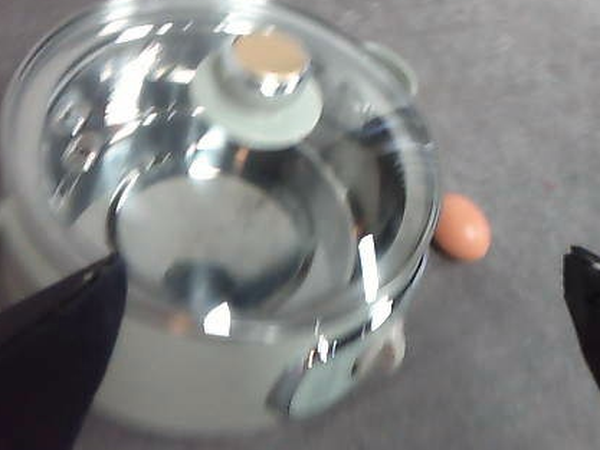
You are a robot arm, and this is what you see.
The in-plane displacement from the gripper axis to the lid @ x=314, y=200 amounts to 0.9 inches left and 5.4 inches down.
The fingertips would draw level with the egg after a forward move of 13.2 inches.
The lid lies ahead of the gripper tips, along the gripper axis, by 12.5 inches.
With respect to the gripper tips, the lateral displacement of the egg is 3.7 inches right.
